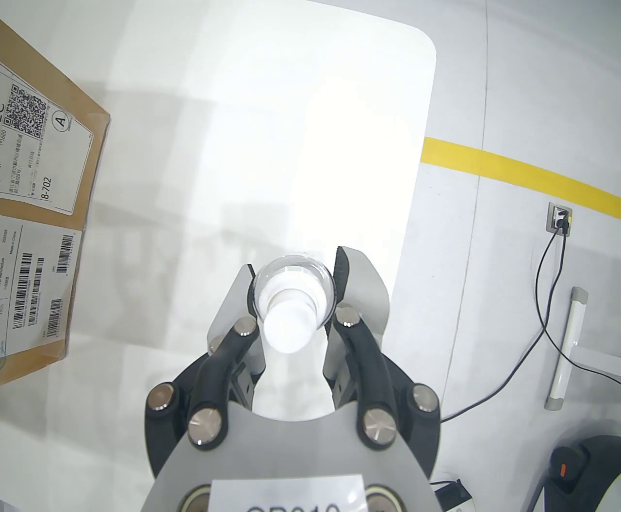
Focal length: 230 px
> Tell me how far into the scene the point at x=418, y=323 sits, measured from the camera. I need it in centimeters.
76.2 centimeters
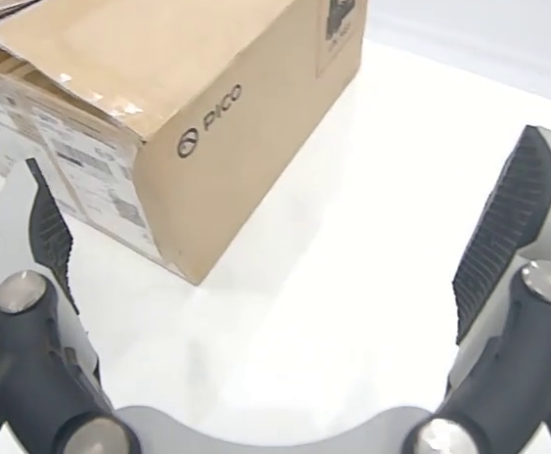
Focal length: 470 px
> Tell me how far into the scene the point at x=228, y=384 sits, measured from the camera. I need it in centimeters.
34.4 centimeters
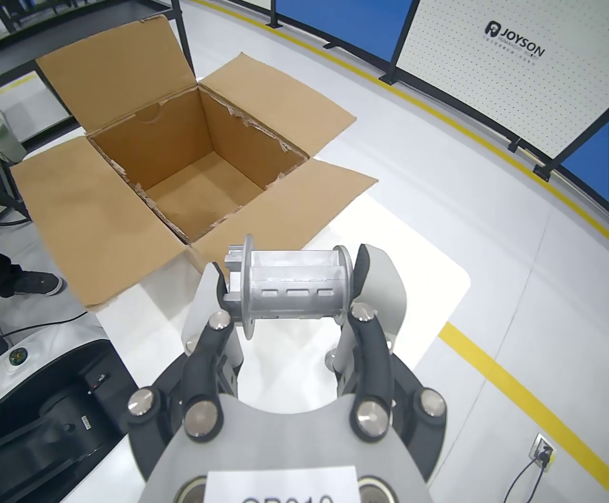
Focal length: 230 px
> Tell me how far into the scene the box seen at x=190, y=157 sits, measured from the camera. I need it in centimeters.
54.2 centimeters
